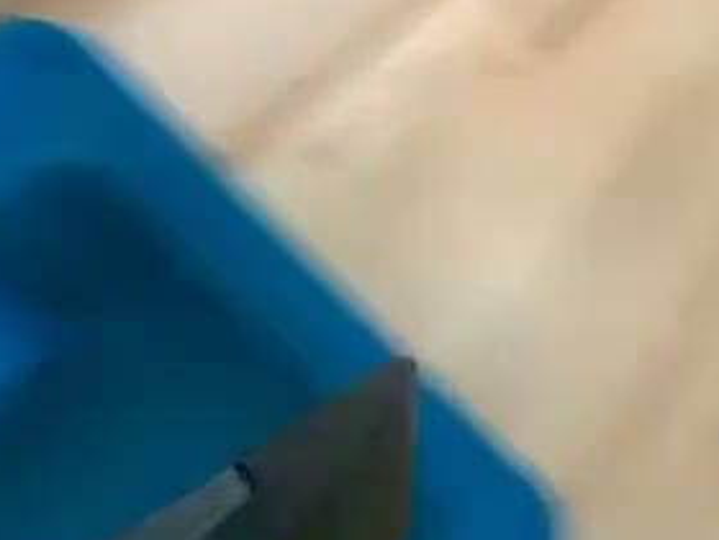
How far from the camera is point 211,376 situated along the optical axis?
0.867 feet

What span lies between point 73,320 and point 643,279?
0.624 ft

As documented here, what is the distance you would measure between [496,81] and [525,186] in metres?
0.04

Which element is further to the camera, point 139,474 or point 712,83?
point 712,83

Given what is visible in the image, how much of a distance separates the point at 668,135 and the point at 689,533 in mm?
151

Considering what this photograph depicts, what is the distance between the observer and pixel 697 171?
30.9cm

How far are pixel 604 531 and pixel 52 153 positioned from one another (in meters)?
0.21

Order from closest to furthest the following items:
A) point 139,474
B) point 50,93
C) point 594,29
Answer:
point 50,93 → point 139,474 → point 594,29

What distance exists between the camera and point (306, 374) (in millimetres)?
268

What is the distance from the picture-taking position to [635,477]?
28.5 cm

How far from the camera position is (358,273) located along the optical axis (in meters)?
0.28

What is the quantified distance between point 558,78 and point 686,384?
124 mm

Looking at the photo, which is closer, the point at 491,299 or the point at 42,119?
the point at 42,119

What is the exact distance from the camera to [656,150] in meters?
0.31

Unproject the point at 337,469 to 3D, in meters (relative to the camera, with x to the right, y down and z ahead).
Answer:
(-0.002, 0.017, 0.074)

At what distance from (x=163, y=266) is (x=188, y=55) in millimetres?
69

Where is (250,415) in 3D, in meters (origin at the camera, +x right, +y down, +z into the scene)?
(-0.032, 0.044, 0.265)

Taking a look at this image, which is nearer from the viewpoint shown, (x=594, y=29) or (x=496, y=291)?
(x=496, y=291)

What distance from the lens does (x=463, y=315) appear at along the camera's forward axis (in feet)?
0.93

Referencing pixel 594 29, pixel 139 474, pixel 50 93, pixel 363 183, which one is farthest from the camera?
pixel 594 29

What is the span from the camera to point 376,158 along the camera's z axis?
28.6cm

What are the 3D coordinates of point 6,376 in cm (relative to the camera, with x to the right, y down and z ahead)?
(-9.6, 3.0, 25.4)

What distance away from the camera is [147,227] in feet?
0.88
